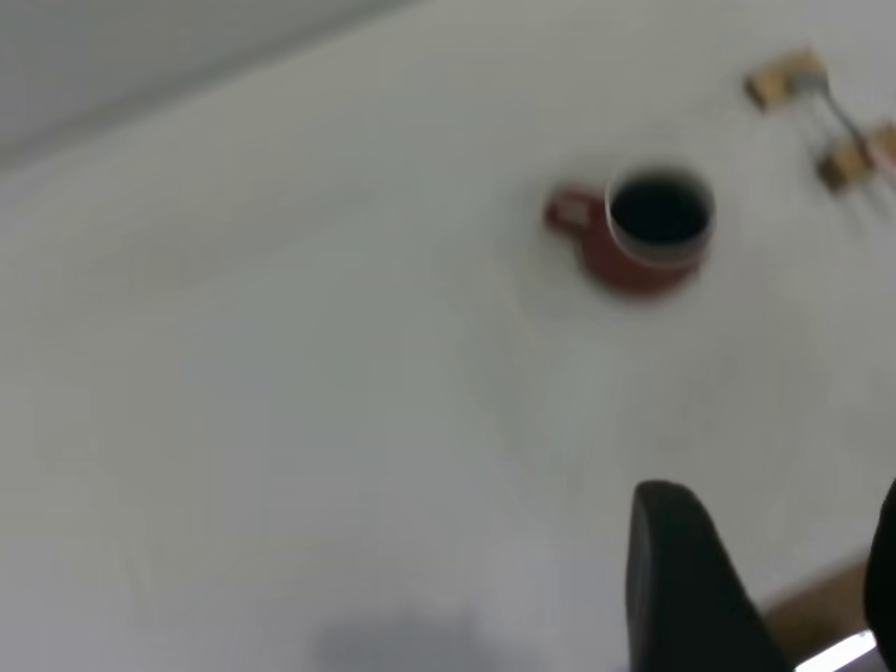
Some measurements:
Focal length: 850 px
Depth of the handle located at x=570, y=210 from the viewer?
Close to 25.9 in.

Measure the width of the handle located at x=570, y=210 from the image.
Somewhere near 1.5 in.

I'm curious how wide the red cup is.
Probably around 4.0 in.

